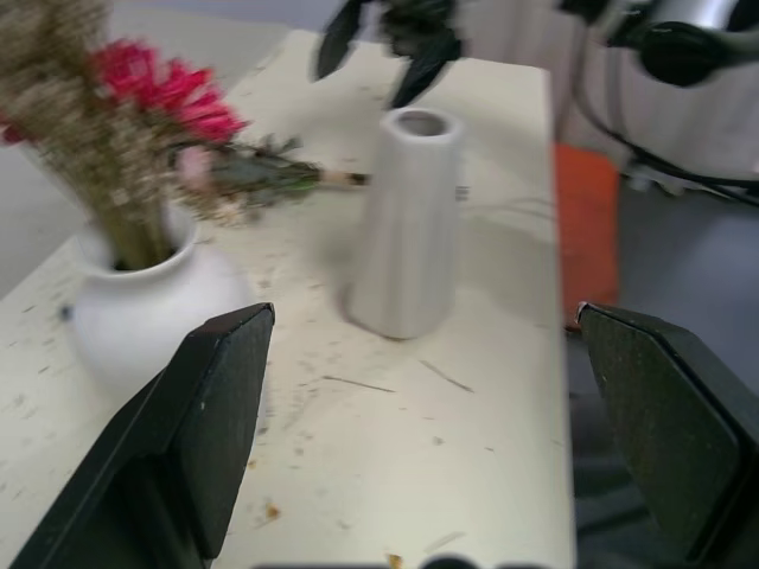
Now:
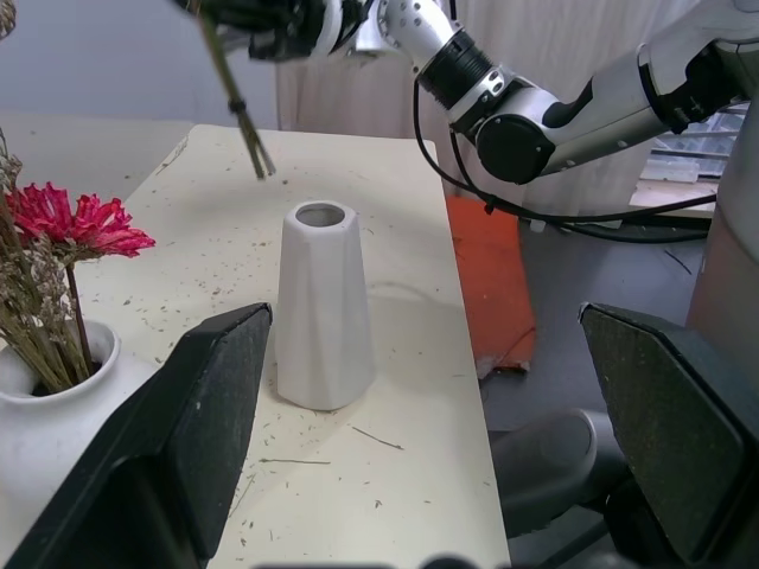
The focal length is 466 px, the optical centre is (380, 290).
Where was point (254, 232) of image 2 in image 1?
[342, 147]
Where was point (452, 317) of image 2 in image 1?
[543, 262]
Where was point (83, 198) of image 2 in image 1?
[175, 61]
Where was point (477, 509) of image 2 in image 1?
[543, 467]
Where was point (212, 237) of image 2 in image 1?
[300, 147]
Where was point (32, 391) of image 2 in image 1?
[114, 265]
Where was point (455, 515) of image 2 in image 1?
[519, 468]
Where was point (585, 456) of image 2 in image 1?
hidden
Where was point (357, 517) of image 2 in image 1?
[415, 450]
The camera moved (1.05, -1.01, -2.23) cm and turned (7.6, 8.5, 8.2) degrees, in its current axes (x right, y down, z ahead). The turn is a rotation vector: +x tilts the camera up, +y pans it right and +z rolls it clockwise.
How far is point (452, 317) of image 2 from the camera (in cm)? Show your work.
Match in image 1: (543, 262)
Lens distortion: small
With the camera's turn undone = (543, 262) rotated by (-7.6, -8.5, -8.2) degrees = (468, 306)
Disparity in x = 468 - 452 = 16 px
Pixels from centre = 468 - 380 = 88 px
Depth = (focal length * move right - pixels from centre * move ahead) / disparity = (466 * 1.05 - 88 * (-2.23)) / 16 = (489.3 - (-196.24)) / 16 = 685.54 / 16 = 42.8 cm
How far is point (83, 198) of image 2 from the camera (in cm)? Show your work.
Match in image 1: (175, 61)
Lens distortion: small
With the camera's turn undone = (175, 61) rotated by (-7.6, -8.5, -8.2) degrees = (72, 155)
Disparity in y = 155 - 198 = -43 px
Pixels from centre = 155 - 290 = -135 px
Depth = (focal length * move down - pixels from centre * move ahead) / disparity = (466 * (-1.01) - (-135) * (-2.23)) / (-43) = (-470.66 - 301.05) / (-43) = -771.71 / (-43) = 17.9 cm
